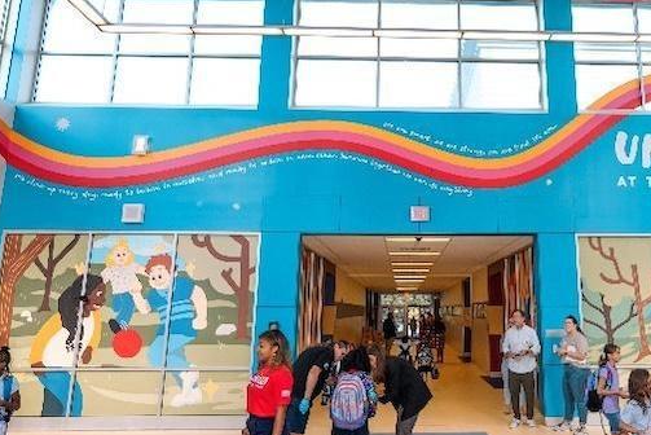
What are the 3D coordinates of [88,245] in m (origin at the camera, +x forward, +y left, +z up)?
(9.96, 3.28, -0.34)

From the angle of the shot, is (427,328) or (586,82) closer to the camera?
(586,82)

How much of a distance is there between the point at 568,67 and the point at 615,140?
4.64ft

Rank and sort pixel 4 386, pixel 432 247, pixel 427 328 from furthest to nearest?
pixel 427 328 → pixel 432 247 → pixel 4 386

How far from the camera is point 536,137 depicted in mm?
9078

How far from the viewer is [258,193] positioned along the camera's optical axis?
9661 millimetres

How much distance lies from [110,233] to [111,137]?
144cm

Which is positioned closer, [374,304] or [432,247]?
[432,247]

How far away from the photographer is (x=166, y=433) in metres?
9.20

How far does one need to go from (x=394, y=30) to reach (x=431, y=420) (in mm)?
5611

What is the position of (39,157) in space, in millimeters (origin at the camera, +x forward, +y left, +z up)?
(10254, 4094, 959)

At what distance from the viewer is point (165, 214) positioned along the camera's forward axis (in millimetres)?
9806

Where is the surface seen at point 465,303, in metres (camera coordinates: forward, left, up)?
(20.34, -4.71, -2.86)

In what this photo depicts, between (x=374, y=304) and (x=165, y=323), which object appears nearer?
(x=165, y=323)

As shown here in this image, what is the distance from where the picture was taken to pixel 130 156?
1000 centimetres

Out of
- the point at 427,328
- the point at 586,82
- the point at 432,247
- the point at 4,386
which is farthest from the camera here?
the point at 427,328

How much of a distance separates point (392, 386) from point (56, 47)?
812cm

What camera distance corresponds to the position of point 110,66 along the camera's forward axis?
34.6 ft

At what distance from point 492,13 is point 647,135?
336 centimetres

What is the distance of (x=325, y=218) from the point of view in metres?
9.48

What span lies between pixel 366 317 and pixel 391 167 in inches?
615

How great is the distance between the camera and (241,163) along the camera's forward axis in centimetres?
975

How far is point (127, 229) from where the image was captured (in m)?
9.86
